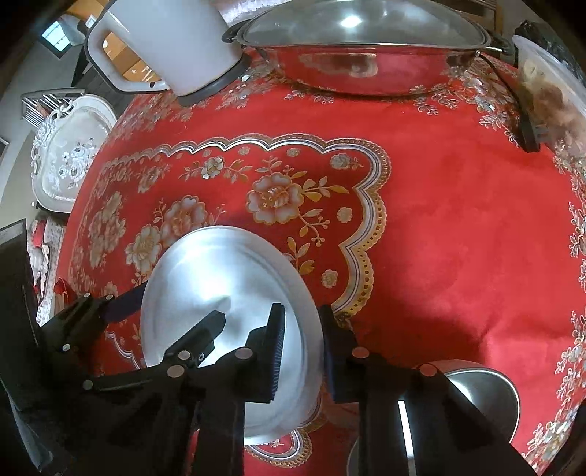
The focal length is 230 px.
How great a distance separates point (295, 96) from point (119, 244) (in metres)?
0.285

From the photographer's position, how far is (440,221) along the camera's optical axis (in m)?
0.134

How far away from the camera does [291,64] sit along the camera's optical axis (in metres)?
0.160

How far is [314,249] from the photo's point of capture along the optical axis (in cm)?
15.5

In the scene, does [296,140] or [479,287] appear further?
[296,140]

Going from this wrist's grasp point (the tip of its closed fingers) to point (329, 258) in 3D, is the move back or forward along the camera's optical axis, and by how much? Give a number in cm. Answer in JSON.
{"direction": "forward", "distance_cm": 2.1}

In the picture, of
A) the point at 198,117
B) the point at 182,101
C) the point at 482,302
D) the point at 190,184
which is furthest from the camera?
the point at 182,101

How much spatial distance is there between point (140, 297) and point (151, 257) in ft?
0.225

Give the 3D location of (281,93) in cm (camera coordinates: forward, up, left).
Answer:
(21.0, 17.9, 2.0)

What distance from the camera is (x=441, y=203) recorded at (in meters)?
0.136

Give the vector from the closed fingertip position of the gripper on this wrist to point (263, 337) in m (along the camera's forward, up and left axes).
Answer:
(-0.034, -0.002, 0.017)

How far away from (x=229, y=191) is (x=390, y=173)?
13.6 centimetres

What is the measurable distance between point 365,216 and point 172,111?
0.362 m

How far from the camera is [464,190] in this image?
132mm

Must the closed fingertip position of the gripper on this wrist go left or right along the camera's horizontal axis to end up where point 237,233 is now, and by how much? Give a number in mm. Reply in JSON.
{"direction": "left", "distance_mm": 35}

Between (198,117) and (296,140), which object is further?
(198,117)

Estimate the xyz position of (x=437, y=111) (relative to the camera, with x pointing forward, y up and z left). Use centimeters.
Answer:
(15.3, 13.3, -13.1)

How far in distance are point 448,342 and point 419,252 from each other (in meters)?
0.064

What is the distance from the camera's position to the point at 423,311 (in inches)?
4.90

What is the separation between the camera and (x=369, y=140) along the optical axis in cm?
16.4

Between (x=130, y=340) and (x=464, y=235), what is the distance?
1.096 ft

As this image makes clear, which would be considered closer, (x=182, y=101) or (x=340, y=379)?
(x=340, y=379)

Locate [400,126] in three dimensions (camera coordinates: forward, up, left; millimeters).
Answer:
(160, 109, -88)

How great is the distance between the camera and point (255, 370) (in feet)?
0.252

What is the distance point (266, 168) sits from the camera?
0.184 m

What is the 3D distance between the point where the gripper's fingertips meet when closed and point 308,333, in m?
0.029

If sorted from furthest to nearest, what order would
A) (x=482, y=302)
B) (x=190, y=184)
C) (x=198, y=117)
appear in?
(x=198, y=117)
(x=190, y=184)
(x=482, y=302)
